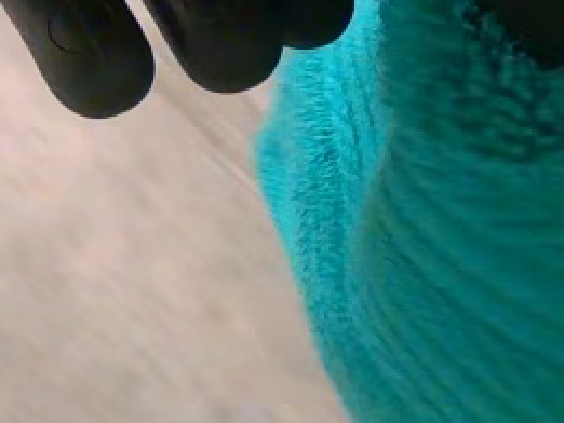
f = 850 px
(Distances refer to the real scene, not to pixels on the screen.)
distance from the point at (132, 331) to the point at (158, 98) is roughly 17.6 centimeters
Relative to the camera, the point at (148, 288) sits at a depth of 59.5 centimeters.
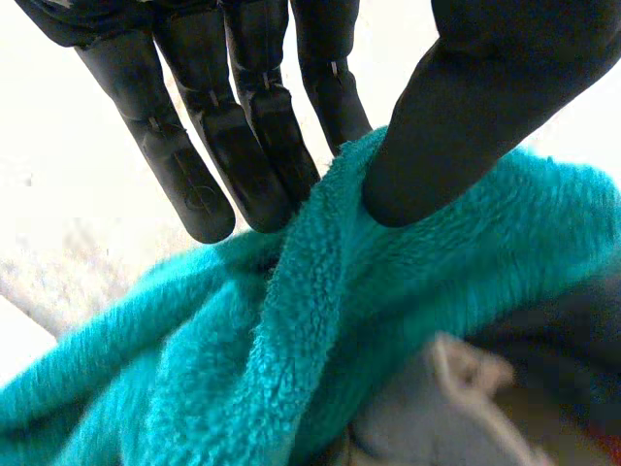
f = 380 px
distance from the point at (581, 114) to the point at (577, 127) is roughly 3.5 centimeters
Relative to the camera, the point at (111, 153) sits at a depth of 47.4 centimeters.
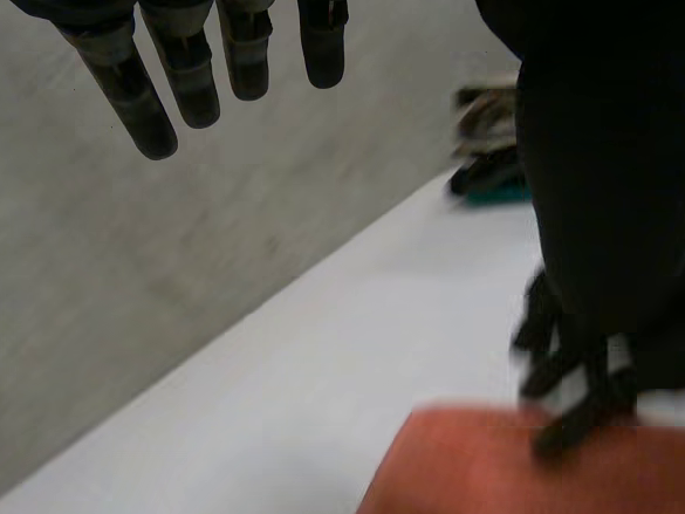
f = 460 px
distance from the point at (244, 487) to the point at (323, 389) is roughly 11.2 centimeters
Relative to the camera, the point at (108, 156) sits at a depth of 60.8 centimeters.
